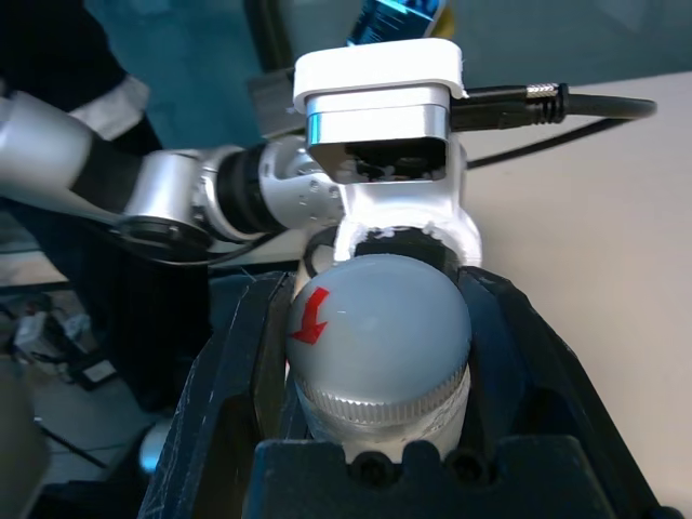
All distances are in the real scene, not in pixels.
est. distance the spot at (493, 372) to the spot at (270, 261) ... 144.5 cm
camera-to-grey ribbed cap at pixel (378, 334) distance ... 11.0 cm
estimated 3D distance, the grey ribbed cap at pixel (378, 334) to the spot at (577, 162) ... 51.2 cm
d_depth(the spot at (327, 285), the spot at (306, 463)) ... 6.0 cm
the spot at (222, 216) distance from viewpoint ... 31.6 cm
